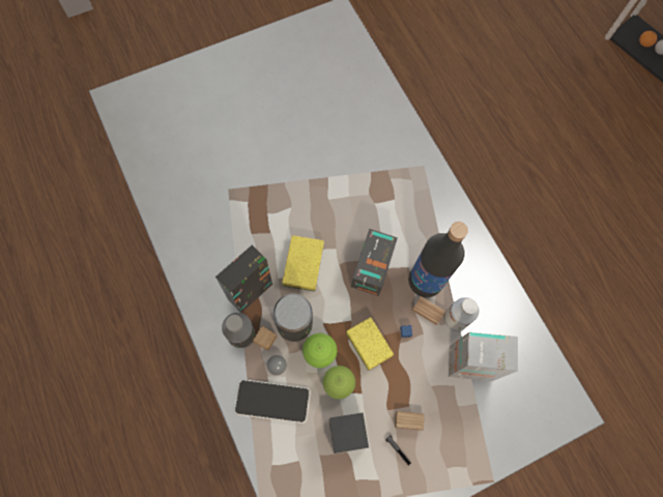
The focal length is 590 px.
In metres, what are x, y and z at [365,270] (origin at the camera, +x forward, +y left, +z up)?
(1.185, -0.068, -0.045)

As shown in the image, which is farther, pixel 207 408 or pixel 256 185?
pixel 207 408

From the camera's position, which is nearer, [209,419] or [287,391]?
[287,391]

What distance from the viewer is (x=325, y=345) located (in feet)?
3.743

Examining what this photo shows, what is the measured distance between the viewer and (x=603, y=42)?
2.409 meters

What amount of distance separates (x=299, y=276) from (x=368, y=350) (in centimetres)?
20.6

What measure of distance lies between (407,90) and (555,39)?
66.8 cm

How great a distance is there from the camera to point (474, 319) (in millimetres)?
1145

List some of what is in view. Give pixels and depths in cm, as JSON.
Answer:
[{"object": "cube", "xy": [348, 433], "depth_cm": 108.7}, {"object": "box", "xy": [246, 279], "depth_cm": 107.1}, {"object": "sponge", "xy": [303, 263], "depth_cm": 123.3}]

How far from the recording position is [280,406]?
1152 mm

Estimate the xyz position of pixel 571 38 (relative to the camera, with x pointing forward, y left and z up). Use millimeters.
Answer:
(2411, -980, 857)

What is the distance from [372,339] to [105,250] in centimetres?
124.9

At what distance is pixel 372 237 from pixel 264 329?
287 millimetres

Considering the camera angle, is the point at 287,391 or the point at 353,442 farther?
the point at 287,391

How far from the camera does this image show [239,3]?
2419 millimetres

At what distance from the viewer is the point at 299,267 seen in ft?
4.034

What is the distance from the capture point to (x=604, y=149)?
2.246 metres

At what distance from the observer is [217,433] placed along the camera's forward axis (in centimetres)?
186.7
